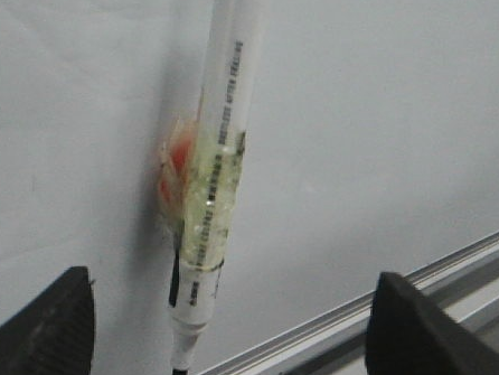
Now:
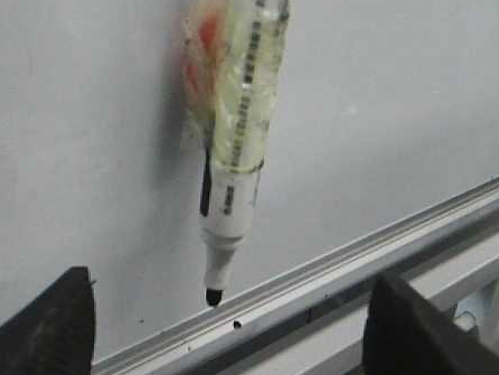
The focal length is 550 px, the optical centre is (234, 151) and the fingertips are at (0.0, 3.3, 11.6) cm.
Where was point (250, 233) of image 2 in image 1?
[212, 320]
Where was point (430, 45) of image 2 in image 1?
[367, 155]
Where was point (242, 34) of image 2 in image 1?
[207, 163]
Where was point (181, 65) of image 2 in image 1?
[156, 182]
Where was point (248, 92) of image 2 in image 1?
[211, 207]
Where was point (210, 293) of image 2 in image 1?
[176, 373]
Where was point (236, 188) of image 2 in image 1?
[200, 283]
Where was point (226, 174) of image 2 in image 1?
[192, 271]
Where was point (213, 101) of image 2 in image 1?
[182, 212]
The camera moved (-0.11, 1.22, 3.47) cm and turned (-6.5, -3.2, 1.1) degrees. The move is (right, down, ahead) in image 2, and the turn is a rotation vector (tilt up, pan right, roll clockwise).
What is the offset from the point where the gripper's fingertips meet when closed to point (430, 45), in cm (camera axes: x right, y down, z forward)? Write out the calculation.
Match in image 1: (367, 155)
Lens distortion: small
Corrected for the turn = (367, 155) rotated by (6.5, 3.2, -1.1) degrees = (400, 89)
Parallax in y = 89 - 45 = 44 px
Pixels from centre = 89 - 151 = -62 px
Depth = (focal length * move down - pixels from centre * move ahead) / parallax = (550 * 1.22 - (-62) * 3.47) / 44 = (671 - (-215.14)) / 44 = 886.14 / 44 = 20.1 cm
Right of the camera = (x - centre x) * depth / focal length = (430 - 234) * 20.1 / 550 = 7.2 cm
Down from the camera = (y - centre y) * depth / focal length = (45 - 151) * 20.1 / 550 = -3.9 cm
Offset = (right, down, depth) - fingertips = (7.2, -3.9, 20.1) - (0.0, 3.3, 11.6) = (7.2, -7.2, 8.5) cm
Would the fingertips close on that exact spot? no
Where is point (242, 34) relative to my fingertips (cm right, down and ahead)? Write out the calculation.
Match in image 1: (207, 163)
Lens distortion: small
Corrected for the turn = (207, 163) rotated by (6.5, 3.2, -1.1) degrees = (237, 101)
Parallax in y = 101 - 34 = 67 px
Pixels from centre = 101 - 151 = -50 px
Depth = (focal length * move down - pixels from centre * move ahead) / parallax = (550 * 1.22 - (-50) * 3.47) / 67 = (671 - (-173.5)) / 67 = 844.5 / 67 = 12.6 cm
Right of the camera = (x - centre x) * depth / focal length = (242 - 234) * 12.6 / 550 = 0.2 cm
Down from the camera = (y - centre y) * depth / focal length = (34 - 151) * 12.6 / 550 = -2.7 cm
Offset = (right, down, depth) - fingertips = (0.2, -2.7, 12.6) - (0.0, 3.3, 11.6) = (0.2, -6.0, 1.0) cm
Would the fingertips close on that exact spot? no
